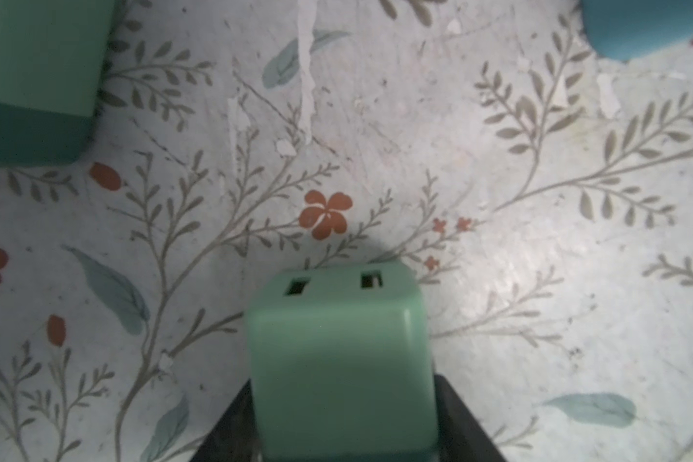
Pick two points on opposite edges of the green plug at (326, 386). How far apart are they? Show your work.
Real size: about 4.0 cm
Edge pixels: (252, 393), (434, 376)
Apparent size = sqrt((434 - 252)^2 + (393 - 376)^2) = 183 px
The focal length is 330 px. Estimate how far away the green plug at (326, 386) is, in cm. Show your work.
Depth = focal length * real size / apparent size = 330 * 4.0 / 183 = 7.2 cm
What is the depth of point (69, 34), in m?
0.072
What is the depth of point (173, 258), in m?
0.095
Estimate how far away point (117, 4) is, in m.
0.085
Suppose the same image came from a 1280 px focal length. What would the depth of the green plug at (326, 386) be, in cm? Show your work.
Depth = focal length * real size / apparent size = 1280 * 4.0 / 183 = 28.0 cm
